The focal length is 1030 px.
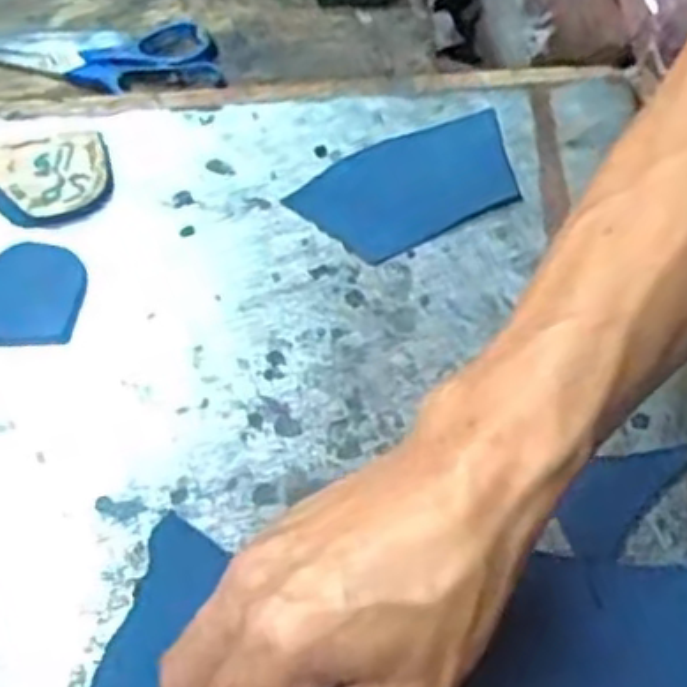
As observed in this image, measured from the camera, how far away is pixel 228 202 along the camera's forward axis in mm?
522

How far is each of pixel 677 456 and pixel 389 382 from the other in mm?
123

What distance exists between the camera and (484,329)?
47.5 cm

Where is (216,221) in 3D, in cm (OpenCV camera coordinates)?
(-6.4, -6.1, 51.5)

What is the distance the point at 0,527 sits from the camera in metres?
0.423

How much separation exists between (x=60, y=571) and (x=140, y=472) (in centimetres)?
5.2

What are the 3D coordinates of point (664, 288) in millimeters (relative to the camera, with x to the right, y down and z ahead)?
(99, -17, 326)

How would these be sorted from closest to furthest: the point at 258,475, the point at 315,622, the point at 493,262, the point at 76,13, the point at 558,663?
the point at 315,622
the point at 558,663
the point at 258,475
the point at 493,262
the point at 76,13

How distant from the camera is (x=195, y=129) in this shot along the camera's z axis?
0.549 m

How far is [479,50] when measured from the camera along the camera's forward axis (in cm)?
109.9

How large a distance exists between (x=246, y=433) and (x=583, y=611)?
0.155 meters

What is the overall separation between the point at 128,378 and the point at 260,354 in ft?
0.201

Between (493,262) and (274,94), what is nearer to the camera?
(493,262)

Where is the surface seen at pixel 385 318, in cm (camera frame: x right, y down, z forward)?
(1.9, -1.1, 47.9)

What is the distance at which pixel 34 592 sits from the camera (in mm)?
407

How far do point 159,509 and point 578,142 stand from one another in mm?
279

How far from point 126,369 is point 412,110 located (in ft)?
0.679

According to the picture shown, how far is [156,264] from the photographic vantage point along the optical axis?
0.500 meters

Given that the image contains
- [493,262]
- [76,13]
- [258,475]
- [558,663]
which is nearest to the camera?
[558,663]

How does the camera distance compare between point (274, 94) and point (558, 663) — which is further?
point (274, 94)

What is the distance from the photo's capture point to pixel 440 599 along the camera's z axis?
30.1 cm

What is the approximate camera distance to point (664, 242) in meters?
0.325
